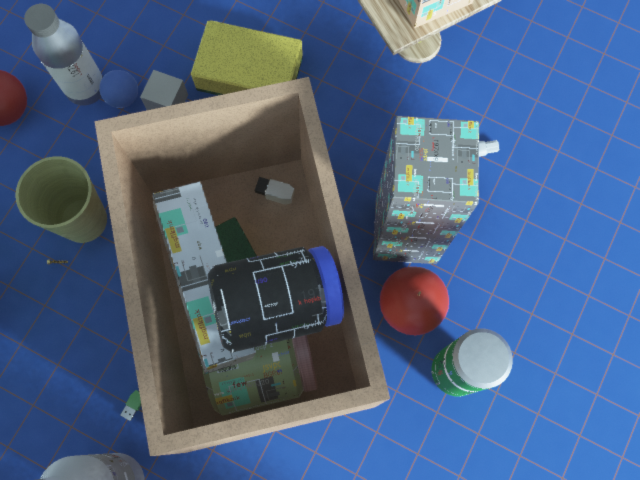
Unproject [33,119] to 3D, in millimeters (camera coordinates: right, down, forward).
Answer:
(-333, -140, 850)

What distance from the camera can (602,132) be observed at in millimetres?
850

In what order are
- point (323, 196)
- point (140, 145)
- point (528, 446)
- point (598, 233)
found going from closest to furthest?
point (323, 196) → point (140, 145) → point (528, 446) → point (598, 233)

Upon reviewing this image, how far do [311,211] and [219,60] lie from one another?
201mm

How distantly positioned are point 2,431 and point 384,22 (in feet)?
1.918

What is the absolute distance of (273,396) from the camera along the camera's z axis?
704 mm

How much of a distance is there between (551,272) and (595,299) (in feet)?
0.179

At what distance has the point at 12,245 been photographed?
2.658 feet

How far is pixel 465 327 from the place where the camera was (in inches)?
31.08

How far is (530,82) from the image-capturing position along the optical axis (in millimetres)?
867

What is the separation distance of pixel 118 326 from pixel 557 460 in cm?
48.1

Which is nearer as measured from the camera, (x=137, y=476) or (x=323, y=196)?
(x=323, y=196)

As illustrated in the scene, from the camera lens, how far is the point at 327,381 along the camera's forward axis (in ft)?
2.528

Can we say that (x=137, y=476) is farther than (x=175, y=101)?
No

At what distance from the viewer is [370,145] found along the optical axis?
84.4 cm

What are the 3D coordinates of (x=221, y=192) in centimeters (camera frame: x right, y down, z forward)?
(-11.1, -5.4, 82.5)

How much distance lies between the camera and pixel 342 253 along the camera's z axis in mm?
635
